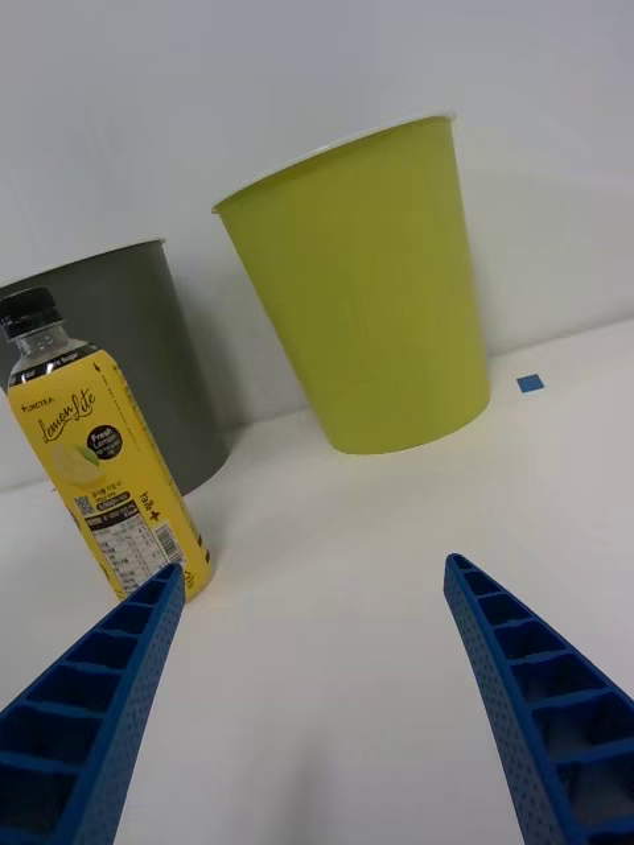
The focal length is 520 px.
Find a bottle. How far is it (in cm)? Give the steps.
Location: (78, 412)
Edge pixels: (48, 472), (145, 424)
Span in the image = √((145 - 48)² + (472 - 424)²) = 108 px
Real span ≈ 5.9 cm
Distance = focal length × real span / span in the image = 520 × 5.9 / 108 = 28.4 cm
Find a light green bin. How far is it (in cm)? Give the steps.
Location: (369, 273)
Edge pixels: (325, 150), (454, 430)
Span in the image = √((454 - 325)² + (430 - 150)²) = 308 px
Real span ≈ 23.5 cm
Distance = focal length × real span / span in the image = 520 × 23.5 / 308 = 39.7 cm
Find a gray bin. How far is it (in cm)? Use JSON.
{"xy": [132, 306], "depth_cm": 44.8}
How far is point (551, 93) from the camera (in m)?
0.470
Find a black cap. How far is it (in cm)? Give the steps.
Location: (32, 309)
Edge pixels: (20, 291), (34, 329)
Span in the image = √((34 - 20)² + (329 - 291)²) = 40 px
Real span ≈ 2.1 cm
Distance = focal length × real span / span in the image = 520 × 2.1 / 40 = 27.3 cm
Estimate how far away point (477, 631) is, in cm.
11.6
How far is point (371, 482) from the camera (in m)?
0.402
